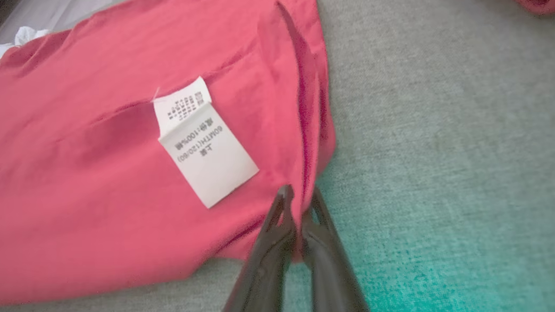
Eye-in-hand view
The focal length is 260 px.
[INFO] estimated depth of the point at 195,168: 103 mm
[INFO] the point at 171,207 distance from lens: 111 mm
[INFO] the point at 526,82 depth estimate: 97 mm
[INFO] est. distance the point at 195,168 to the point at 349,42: 97 mm
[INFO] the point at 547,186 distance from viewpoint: 79 mm
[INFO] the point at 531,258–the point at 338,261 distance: 64 mm
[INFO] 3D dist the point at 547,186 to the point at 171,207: 139 mm
